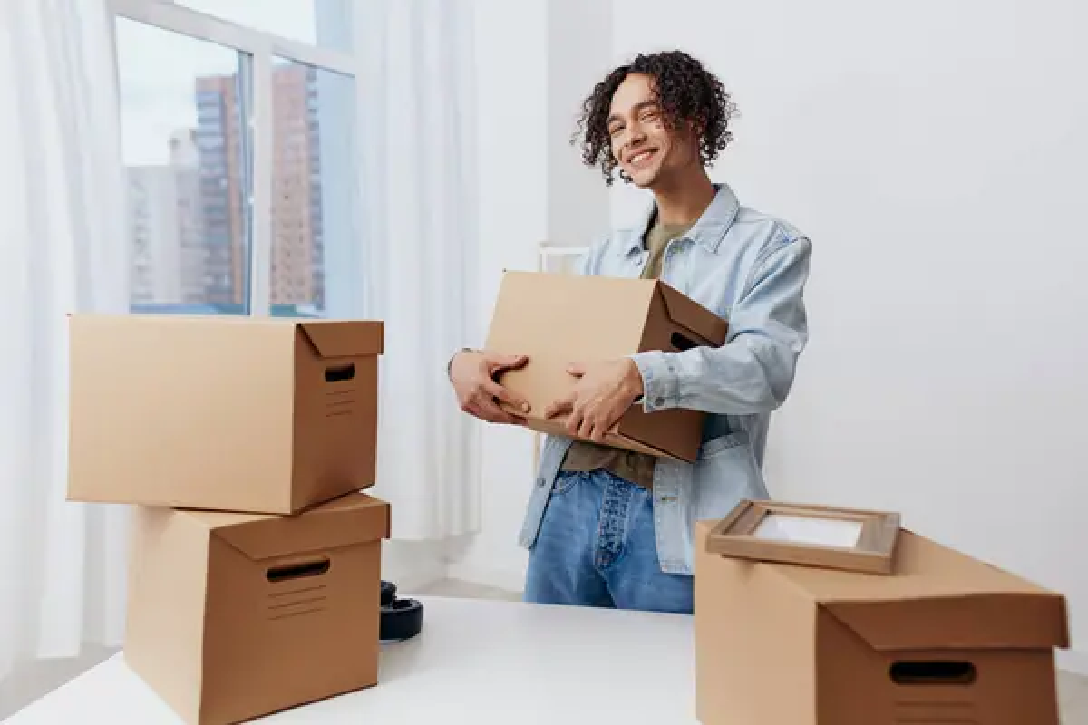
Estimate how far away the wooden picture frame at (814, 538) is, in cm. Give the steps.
Opposite edges: (711, 529), (895, 550)
Real span ≈ 16.2 cm
Apparent span = √((895 - 711)² + (550 - 529)²) = 185 px
Focal length ≈ 980 px
Depth = focal length · real span / apparent span = 980 · 16.2 / 185 = 85.8 cm
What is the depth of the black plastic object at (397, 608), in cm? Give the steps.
Opposite edges: (389, 581), (389, 641)
Real span ≈ 7.6 cm
Apparent span = 641 - 581 = 60 px
Depth = focal length · real span / apparent span = 980 · 7.6 / 60 = 124.1 cm
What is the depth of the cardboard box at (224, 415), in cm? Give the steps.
Opposite edges: (68, 409), (378, 419)
Real span ≈ 33.0 cm
Apparent span = √((378 - 68)² + (419 - 409)²) = 310 px
Depth = focal length · real span / apparent span = 980 · 33.0 / 310 = 104.3 cm
